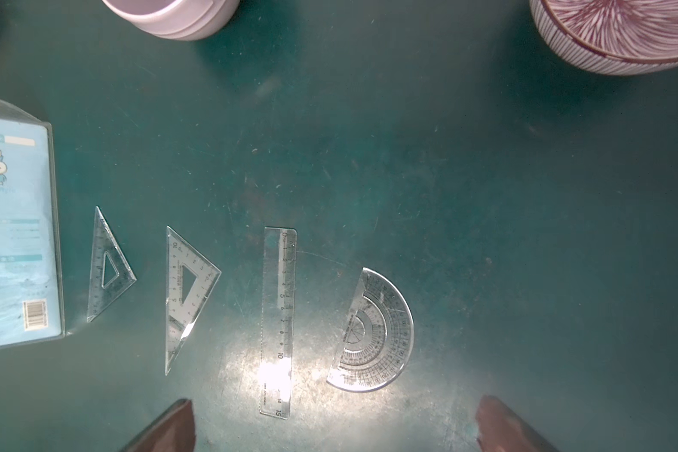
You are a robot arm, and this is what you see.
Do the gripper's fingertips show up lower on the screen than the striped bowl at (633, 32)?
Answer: Yes.
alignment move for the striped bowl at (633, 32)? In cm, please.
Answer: Adjust 14.9 cm to the right and 11.5 cm up.
